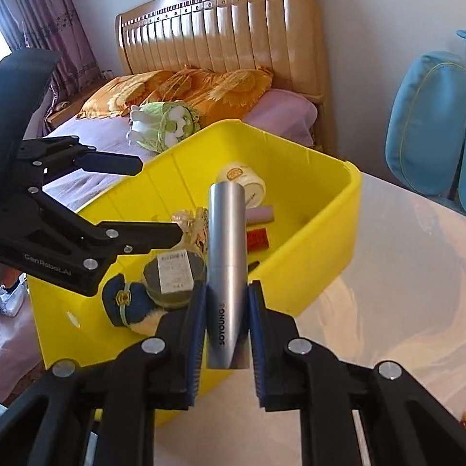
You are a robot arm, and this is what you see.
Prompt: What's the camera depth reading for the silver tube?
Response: Seen from the camera, the silver tube lies at a depth of 12.1 centimeters.

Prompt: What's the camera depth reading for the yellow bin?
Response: Seen from the camera, the yellow bin lies at a depth of 24.5 centimeters.

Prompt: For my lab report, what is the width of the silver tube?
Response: A gripper closing on the silver tube needs an opening of about 1.7 centimeters.

